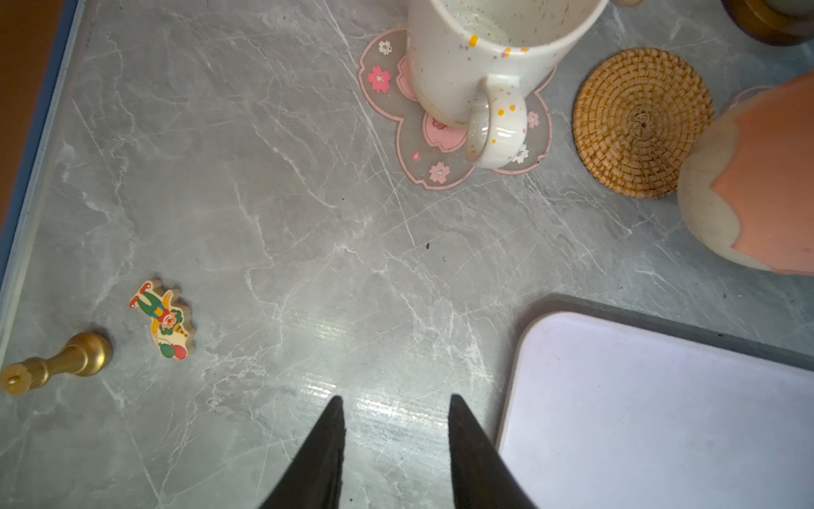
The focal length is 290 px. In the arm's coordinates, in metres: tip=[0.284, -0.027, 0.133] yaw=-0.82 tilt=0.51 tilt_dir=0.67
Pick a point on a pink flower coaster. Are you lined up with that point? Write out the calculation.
Pink flower coaster: pixel (436, 166)
Where the gripper would land: (391, 327)
Offset right in the picture ~ 0.034 m
Offset up in the picture ~ 0.114 m
Picture right, in the arm's axes = (cos(yaw), sin(yaw)) = (cos(-0.82), sin(-0.82)) = (0.682, -0.731)
Picture up, in the arm's axes = (-sin(yaw), cos(yaw)) = (0.731, 0.682)
Move = offset right * picture right + offset up * picture up = 0.034 * (0.682, -0.731) + 0.114 * (0.731, 0.682) = (0.107, 0.053) m
Target = tip + move = (0.284, -0.027) + (0.107, 0.053) = (0.391, 0.026) m
Distance to move = sqrt(0.107**2 + 0.053**2) = 0.119 m
Lined up (within 0.02 m)? 0.119 >= 0.02, so no
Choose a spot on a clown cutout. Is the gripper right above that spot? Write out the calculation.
Clown cutout: pixel (171, 327)
Where the gripper would land: (391, 327)
Offset right in the picture ~ -0.157 m
Offset up in the picture ~ 0.003 m
Picture right, in the arm's axes = (cos(yaw), sin(yaw)) = (cos(-0.82), sin(-0.82)) = (0.682, -0.731)
Picture up, in the arm's axes = (-sin(yaw), cos(yaw)) = (0.731, 0.682)
Move = offset right * picture right + offset up * picture up = -0.157 * (0.682, -0.731) + 0.003 * (0.731, 0.682) = (-0.105, 0.117) m
Target = tip + move = (0.284, -0.027) + (-0.105, 0.117) = (0.179, 0.090) m
Distance to move = sqrt((-0.105)**2 + 0.117**2) = 0.157 m
Lined up (within 0.02 m)? 0.157 >= 0.02, so no
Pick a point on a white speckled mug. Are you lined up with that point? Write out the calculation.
White speckled mug: pixel (484, 48)
Where the gripper would land: (391, 327)
Offset right in the picture ~ 0.038 m
Offset up in the picture ~ 0.133 m
Picture right, in the arm's axes = (cos(yaw), sin(yaw)) = (cos(-0.82), sin(-0.82)) = (0.682, -0.731)
Picture up, in the arm's axes = (-sin(yaw), cos(yaw)) = (0.731, 0.682)
Move = offset right * picture right + offset up * picture up = 0.038 * (0.682, -0.731) + 0.133 * (0.731, 0.682) = (0.123, 0.063) m
Target = tip + move = (0.284, -0.027) + (0.123, 0.063) = (0.407, 0.036) m
Distance to move = sqrt(0.123**2 + 0.063**2) = 0.138 m
Lined up (within 0.02 m)? 0.138 >= 0.02, so no
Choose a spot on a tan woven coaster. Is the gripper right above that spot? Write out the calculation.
Tan woven coaster: pixel (642, 110)
Where the gripper would land: (391, 327)
Offset right in the picture ~ 0.193 m
Offset up in the picture ~ 0.155 m
Picture right, in the arm's axes = (cos(yaw), sin(yaw)) = (cos(-0.82), sin(-0.82)) = (0.682, -0.731)
Picture up, in the arm's axes = (-sin(yaw), cos(yaw)) = (0.731, 0.682)
Move = offset right * picture right + offset up * picture up = 0.193 * (0.682, -0.731) + 0.155 * (0.731, 0.682) = (0.245, -0.035) m
Target = tip + move = (0.284, -0.027) + (0.245, -0.035) = (0.529, -0.062) m
Distance to move = sqrt(0.245**2 + (-0.035)**2) = 0.247 m
Lined up (within 0.02 m)? 0.247 >= 0.02, so no
